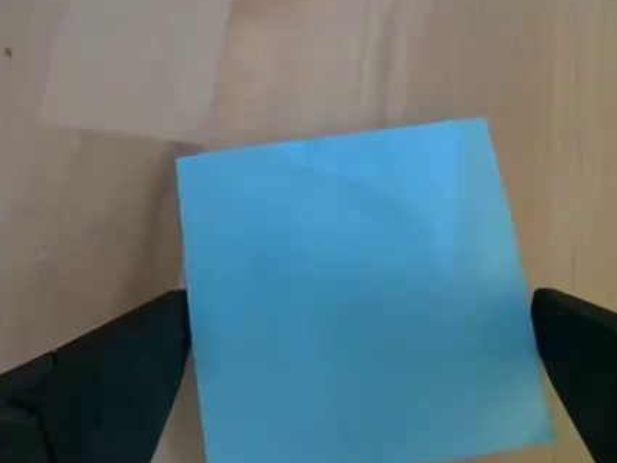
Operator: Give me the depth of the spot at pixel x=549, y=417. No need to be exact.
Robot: 0.10 m
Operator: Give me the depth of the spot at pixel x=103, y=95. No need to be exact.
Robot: 0.12 m
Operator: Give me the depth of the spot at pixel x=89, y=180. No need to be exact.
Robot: 0.12 m
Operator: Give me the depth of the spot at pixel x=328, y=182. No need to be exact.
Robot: 0.11 m
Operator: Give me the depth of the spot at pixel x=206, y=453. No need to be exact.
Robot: 0.10 m
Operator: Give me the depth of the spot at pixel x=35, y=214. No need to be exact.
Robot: 0.12 m
